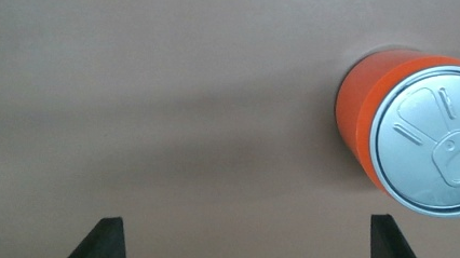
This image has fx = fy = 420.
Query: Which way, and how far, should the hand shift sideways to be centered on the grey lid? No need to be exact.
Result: right: 197 millimetres
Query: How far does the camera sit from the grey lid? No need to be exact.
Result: about 445 millimetres
